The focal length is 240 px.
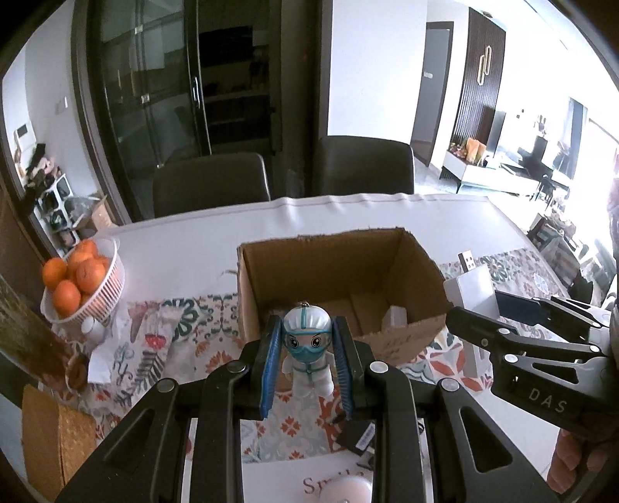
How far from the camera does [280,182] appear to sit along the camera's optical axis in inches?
67.31

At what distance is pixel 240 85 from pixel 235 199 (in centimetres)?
161.5

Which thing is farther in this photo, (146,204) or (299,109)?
(146,204)

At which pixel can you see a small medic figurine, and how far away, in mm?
(308,351), 109 mm

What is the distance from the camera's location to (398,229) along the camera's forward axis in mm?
317

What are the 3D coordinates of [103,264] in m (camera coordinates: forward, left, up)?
(0.348, 0.409, -0.003)

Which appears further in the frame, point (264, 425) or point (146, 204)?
point (146, 204)

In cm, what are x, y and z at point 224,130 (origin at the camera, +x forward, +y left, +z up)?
(252.4, 102.5, 166.1)

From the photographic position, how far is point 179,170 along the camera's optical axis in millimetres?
587

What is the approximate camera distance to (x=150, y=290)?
417 millimetres

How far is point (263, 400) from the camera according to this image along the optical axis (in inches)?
2.64

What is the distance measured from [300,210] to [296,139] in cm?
112.9

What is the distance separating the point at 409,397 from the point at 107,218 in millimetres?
1937

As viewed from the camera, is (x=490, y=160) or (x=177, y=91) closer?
(x=177, y=91)

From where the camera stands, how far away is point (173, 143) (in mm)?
1211

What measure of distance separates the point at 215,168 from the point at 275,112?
3.354 feet

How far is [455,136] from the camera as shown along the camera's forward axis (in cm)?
207.2

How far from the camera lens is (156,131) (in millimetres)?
1114

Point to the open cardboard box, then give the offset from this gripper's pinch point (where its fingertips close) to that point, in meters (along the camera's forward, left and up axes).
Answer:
(409,271), offset (0.193, -0.150, 0.023)
